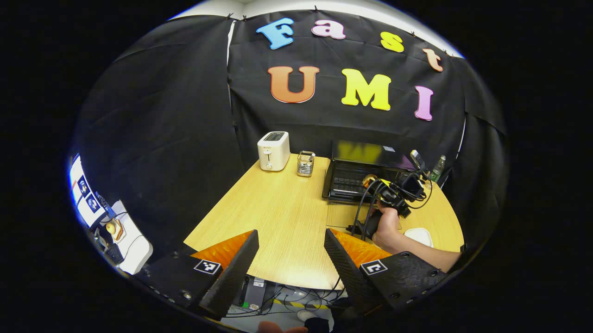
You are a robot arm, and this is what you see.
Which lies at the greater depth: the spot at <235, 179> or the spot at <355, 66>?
the spot at <235, 179>

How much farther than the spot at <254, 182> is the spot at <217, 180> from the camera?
20.5 centimeters

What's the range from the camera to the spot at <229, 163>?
92.8 centimeters

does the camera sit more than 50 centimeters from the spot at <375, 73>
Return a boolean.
true

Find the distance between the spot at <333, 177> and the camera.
49.6 centimeters

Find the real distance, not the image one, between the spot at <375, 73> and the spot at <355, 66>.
13.7 centimeters

